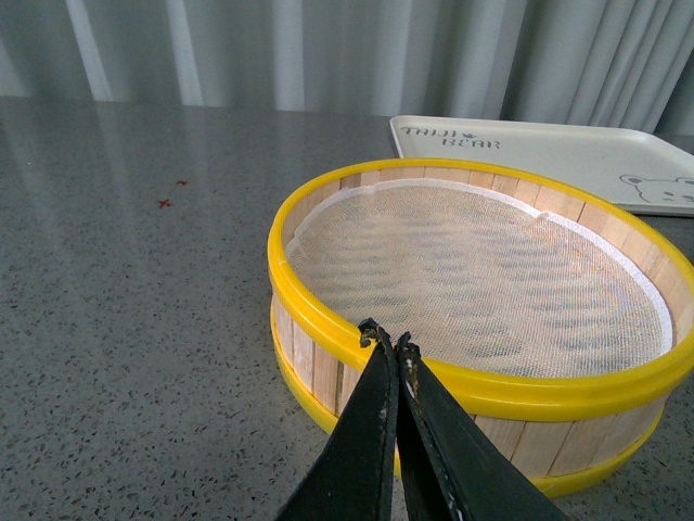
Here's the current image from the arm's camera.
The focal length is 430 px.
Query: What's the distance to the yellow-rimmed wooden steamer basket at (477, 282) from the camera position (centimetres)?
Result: 25.7
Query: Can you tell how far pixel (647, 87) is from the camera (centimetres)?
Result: 63.8
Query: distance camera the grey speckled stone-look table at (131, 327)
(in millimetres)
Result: 250
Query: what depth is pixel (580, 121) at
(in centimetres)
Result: 66.5
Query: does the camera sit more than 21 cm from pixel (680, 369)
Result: No.
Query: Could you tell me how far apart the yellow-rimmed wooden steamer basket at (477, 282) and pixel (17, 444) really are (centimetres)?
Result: 24.1
